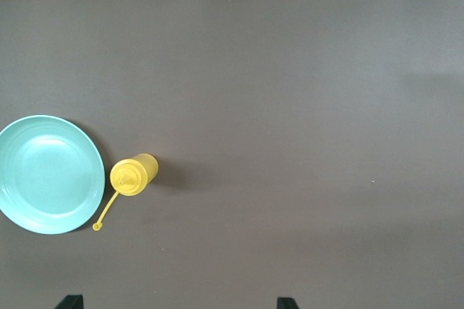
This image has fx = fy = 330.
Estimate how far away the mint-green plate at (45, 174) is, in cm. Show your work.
Physical span ≈ 19.9 cm
Opposite edges: (45, 115), (45, 233)
Span in pixels = 233 - 115 = 118 px
Depth = focal length * physical span / span in pixels = 330 * 19.9 / 118 = 55.7 cm
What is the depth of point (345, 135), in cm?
54.6
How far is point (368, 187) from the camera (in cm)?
56.0
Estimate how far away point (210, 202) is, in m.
0.568
